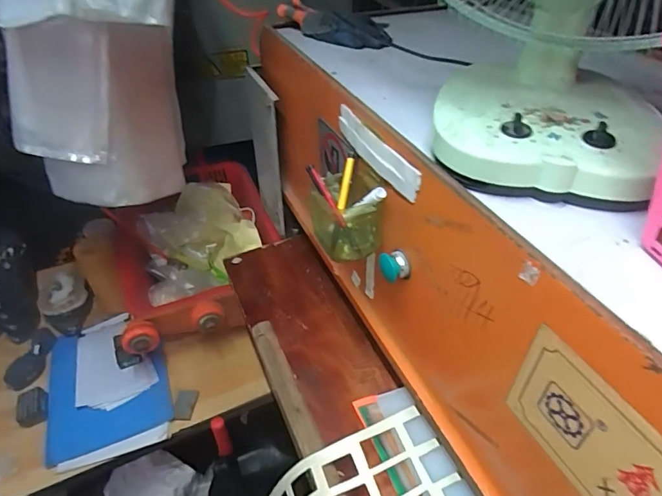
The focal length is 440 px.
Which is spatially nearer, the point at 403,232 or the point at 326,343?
the point at 403,232

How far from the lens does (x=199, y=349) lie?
1.02 m

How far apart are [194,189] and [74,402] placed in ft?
1.98

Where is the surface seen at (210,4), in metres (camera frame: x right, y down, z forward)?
(-0.308, -0.628, 1.150)

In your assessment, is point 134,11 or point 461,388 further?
point 461,388

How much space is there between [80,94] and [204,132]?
75.0 cm

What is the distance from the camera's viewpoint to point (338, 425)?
2.140ft

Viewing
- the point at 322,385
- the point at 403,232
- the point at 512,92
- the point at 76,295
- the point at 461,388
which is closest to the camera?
the point at 512,92

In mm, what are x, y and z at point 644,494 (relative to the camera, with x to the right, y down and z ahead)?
(218, 171, 301)

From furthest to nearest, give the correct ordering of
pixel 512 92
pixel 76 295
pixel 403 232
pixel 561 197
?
pixel 76 295, pixel 403 232, pixel 512 92, pixel 561 197

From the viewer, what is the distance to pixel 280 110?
83.9 centimetres

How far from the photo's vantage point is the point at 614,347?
289 mm

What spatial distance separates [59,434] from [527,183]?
0.94 meters

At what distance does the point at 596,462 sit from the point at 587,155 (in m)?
0.26

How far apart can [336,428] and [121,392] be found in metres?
0.52

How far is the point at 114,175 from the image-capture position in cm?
64.9

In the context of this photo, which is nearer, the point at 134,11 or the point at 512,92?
the point at 134,11

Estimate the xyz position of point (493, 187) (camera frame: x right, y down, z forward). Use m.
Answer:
(0.154, -0.057, 0.415)

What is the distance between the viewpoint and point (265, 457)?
1251 mm

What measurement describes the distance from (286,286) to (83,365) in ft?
1.61

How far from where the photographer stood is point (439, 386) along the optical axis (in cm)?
64.9

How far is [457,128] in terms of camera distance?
0.43 m

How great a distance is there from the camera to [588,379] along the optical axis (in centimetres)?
32.1
